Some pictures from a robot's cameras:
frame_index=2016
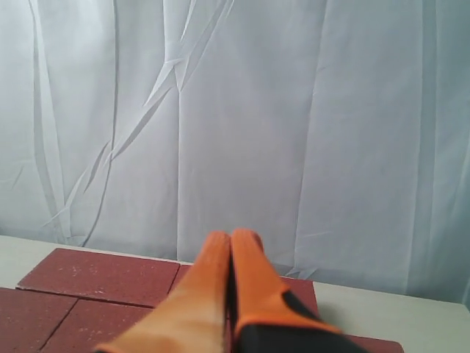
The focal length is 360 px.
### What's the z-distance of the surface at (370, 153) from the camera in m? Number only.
0.646

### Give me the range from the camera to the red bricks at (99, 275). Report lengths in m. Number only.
0.606

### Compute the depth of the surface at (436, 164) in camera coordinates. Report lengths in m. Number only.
0.632

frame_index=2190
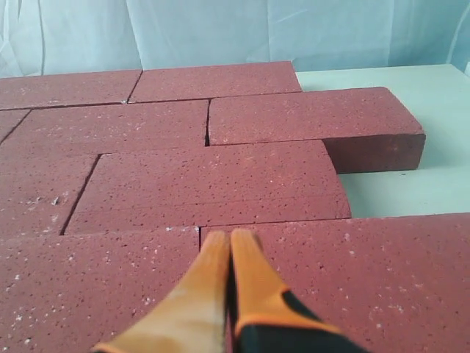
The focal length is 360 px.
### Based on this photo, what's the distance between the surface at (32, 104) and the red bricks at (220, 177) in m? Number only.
0.319

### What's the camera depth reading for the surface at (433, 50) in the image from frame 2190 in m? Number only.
0.645

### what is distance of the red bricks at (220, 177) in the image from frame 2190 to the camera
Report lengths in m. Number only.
0.344

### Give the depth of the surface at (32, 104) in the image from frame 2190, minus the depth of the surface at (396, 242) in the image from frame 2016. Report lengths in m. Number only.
-0.184

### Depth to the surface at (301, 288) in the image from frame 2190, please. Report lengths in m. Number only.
0.234

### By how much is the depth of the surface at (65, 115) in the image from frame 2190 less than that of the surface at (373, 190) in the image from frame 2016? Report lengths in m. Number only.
0.193

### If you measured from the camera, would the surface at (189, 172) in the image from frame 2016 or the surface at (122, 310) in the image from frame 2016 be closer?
surface at (122, 310) in the image from frame 2016

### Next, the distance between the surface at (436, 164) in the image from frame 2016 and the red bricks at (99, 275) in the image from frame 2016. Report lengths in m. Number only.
0.604

